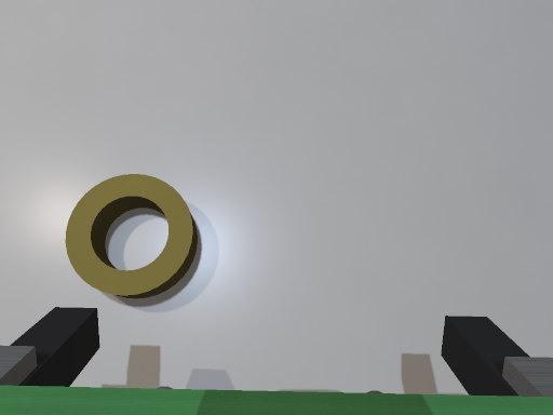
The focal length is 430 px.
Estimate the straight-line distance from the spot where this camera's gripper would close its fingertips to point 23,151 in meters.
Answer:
0.156

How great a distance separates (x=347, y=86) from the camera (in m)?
0.227

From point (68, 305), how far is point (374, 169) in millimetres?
156

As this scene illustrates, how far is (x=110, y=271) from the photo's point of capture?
174 mm

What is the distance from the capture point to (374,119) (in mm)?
222

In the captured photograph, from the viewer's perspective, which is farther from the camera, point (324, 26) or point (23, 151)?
point (324, 26)

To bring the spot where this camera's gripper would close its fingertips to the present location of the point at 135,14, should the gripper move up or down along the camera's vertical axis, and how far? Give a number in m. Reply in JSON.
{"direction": "up", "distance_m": 0.141}

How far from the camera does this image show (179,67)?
0.731ft

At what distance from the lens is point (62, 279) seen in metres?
0.190

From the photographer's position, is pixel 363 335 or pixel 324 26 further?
pixel 324 26

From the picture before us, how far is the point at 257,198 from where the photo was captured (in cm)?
20.6

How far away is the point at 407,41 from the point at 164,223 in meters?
0.165

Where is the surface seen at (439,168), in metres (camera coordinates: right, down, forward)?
(0.083, -0.020, 0.217)

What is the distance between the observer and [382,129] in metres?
0.221

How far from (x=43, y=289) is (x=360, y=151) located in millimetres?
162

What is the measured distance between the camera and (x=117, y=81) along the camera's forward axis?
21.8 centimetres

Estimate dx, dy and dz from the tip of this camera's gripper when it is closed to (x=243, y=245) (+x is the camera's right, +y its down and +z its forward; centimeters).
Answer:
(-1.4, -1.9, 7.1)

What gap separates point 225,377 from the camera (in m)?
0.183

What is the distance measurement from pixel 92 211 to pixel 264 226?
0.076 metres

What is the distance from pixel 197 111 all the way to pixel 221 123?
1.4 cm

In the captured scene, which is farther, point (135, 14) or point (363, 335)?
point (135, 14)

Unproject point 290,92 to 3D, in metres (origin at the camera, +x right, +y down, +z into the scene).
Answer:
(0.007, -0.060, 0.223)

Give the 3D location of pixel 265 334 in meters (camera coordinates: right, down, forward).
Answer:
(-0.005, 0.056, 0.189)

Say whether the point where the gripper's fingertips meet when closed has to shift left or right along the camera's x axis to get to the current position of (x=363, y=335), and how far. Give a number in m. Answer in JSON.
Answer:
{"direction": "right", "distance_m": 0.041}

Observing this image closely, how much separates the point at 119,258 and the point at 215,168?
62 millimetres
